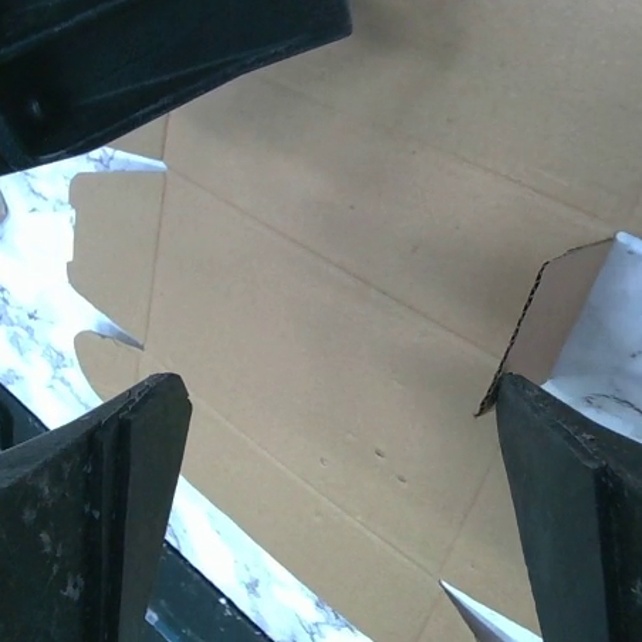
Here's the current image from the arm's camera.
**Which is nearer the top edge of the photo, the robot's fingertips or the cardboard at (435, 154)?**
the cardboard at (435, 154)

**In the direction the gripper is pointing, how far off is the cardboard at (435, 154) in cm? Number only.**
7.1

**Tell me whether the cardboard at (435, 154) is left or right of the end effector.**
right

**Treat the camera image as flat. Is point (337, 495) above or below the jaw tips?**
below

